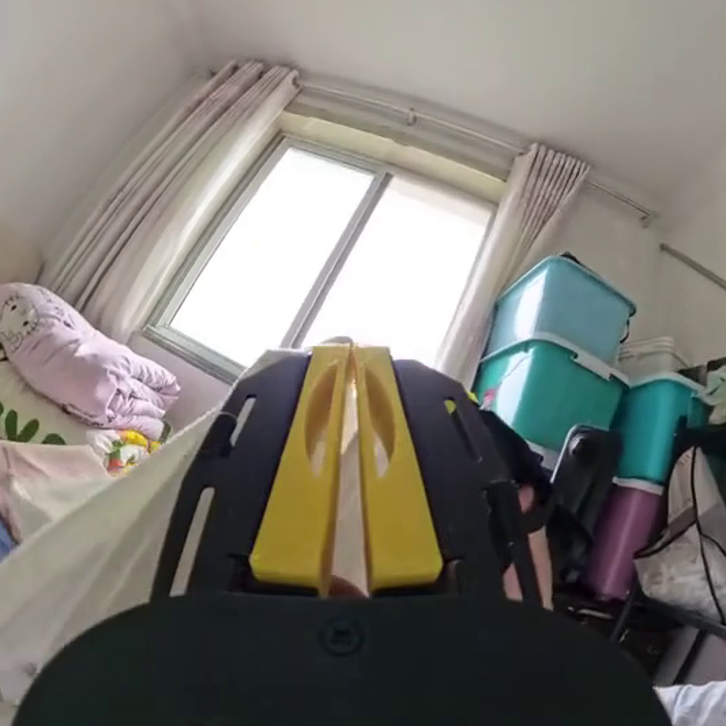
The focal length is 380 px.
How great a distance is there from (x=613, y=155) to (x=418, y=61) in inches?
50.50

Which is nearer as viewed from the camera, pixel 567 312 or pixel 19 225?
pixel 567 312

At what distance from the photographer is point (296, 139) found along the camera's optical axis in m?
2.326

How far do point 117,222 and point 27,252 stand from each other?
67.2cm

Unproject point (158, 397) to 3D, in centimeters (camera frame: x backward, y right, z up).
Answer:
(-141.3, -82.4, -14.7)

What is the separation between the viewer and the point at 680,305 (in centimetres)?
187.4

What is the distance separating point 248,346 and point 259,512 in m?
2.038

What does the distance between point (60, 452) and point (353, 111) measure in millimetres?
2445

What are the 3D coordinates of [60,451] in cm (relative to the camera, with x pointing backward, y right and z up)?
(-59.0, -58.2, -18.2)

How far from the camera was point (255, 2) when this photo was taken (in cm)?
160.1

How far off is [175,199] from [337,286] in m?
1.049

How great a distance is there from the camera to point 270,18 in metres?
1.712

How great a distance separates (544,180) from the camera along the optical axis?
189.6cm

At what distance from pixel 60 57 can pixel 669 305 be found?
3.827 metres

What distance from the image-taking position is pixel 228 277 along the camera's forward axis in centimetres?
212.2

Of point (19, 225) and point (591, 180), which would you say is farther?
point (591, 180)

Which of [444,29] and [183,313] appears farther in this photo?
[183,313]

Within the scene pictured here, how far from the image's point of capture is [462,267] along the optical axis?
2.076 metres

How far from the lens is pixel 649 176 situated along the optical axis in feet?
5.795

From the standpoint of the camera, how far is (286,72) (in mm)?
2055

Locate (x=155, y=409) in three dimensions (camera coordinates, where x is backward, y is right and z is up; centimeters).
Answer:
(-137.2, -81.4, -19.2)

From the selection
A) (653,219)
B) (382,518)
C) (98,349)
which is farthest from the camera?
(653,219)

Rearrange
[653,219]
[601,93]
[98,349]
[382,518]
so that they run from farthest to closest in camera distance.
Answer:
[653,219], [601,93], [98,349], [382,518]
